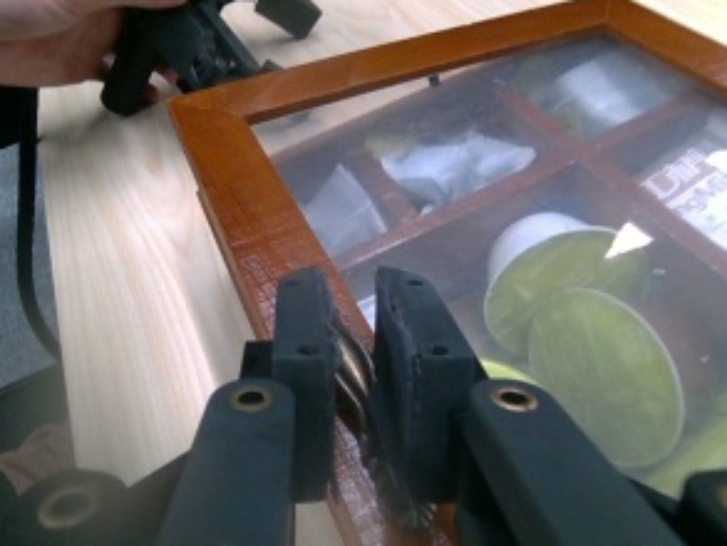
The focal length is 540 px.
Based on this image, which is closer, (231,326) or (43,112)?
(231,326)

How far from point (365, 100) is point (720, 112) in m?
0.13

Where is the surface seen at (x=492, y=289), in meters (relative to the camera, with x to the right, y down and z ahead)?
(0.039, 0.005, 0.171)

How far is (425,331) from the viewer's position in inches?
3.36

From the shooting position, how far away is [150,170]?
1.032 feet

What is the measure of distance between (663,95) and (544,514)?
0.21 metres

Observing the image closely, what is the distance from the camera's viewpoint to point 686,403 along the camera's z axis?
0.13 m

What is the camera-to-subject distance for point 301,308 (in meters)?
0.09

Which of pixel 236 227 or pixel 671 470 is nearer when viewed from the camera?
pixel 671 470

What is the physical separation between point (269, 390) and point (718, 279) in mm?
147

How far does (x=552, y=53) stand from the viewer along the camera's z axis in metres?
0.24

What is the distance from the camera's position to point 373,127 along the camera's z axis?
21.1 centimetres

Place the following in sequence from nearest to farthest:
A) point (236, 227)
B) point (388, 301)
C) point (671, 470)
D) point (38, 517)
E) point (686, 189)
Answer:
point (38, 517) → point (388, 301) → point (671, 470) → point (236, 227) → point (686, 189)

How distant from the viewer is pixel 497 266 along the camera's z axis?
0.575 feet

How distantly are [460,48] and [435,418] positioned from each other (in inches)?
7.93

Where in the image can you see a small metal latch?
[348, 371]

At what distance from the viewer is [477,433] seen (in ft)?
0.23

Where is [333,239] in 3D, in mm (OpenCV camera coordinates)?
(-10, -11, 176)
